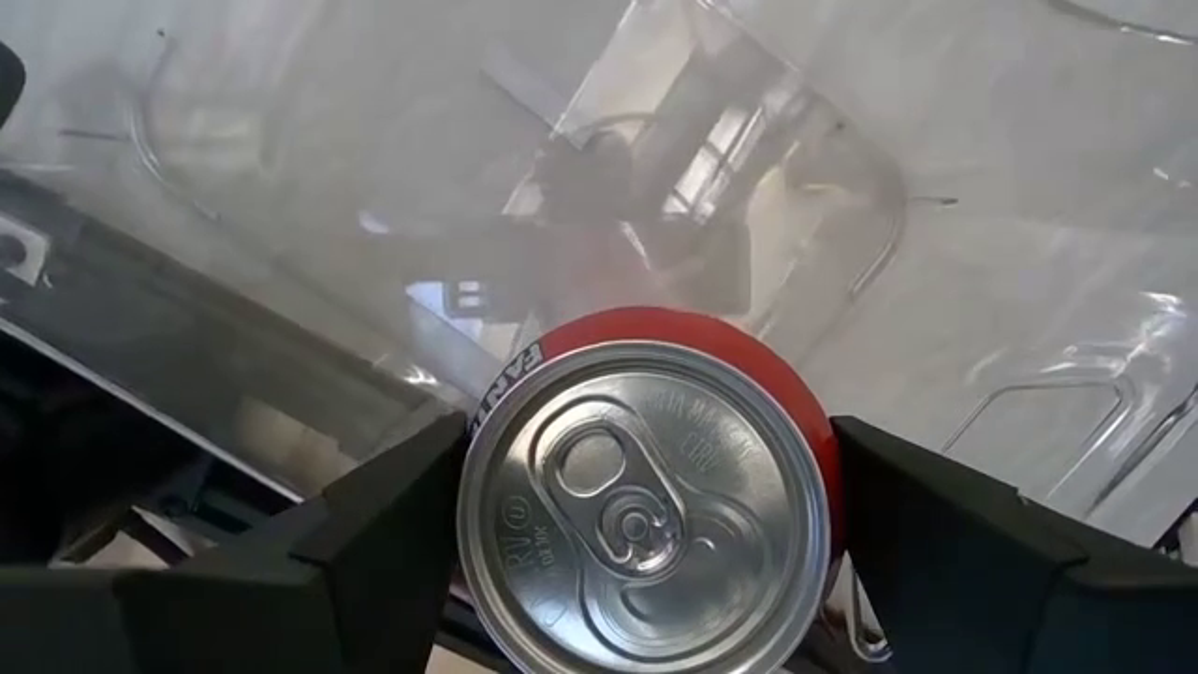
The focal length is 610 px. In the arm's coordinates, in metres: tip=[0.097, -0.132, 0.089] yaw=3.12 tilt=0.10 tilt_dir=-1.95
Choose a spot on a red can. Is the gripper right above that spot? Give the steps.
Red can: pixel (646, 506)
Going straight down, the gripper lands at: (659, 447)
Error right in the image ≈ -0.004 m
Error up in the image ≈ -0.001 m
Image right, in the arm's axes = (cos(yaw), sin(yaw)) = (cos(3.12), sin(3.12)) = (-1.000, 0.022)
Image up, in the arm's axes = (-sin(yaw), cos(yaw)) = (-0.022, -1.000)
Move = error right * image right + error up * image up = -0.004 * (-1.000, 0.022) + (-0.001) * (-0.022, -1.000) = (0.004, 0.001) m
New position = tip + move = (0.097, -0.132) + (0.004, 0.001) = (0.101, -0.131) m
Distance to move = sqrt(0.004^2 + 0.001^2) = 0.004 m
Lined up (within 0.02 m)? 0.004 < 0.02, so yes
